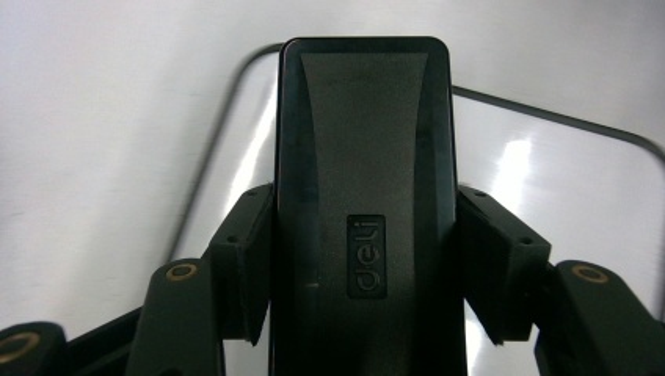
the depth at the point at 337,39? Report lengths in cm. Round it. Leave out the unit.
9
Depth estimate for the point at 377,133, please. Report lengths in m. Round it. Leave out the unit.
0.08
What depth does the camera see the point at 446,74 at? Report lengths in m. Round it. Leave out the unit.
0.09
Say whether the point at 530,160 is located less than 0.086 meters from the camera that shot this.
No.
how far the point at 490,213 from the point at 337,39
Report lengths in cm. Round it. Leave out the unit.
6
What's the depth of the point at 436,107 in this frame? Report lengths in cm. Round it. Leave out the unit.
8
